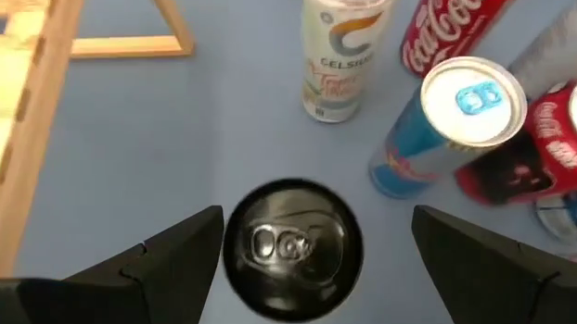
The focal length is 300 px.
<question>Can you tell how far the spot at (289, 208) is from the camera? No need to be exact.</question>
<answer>12 centimeters or so.</answer>
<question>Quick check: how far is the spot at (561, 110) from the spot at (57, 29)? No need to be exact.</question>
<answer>That's roughly 27 centimeters.</answer>
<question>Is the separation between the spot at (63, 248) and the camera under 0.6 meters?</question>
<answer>Yes.</answer>
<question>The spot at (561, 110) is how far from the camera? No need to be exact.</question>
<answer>Roughly 17 centimeters from the viewpoint.</answer>
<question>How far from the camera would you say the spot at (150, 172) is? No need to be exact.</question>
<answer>30 centimeters.</answer>
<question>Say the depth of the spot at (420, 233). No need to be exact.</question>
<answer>I'd say 10 centimeters.</answer>
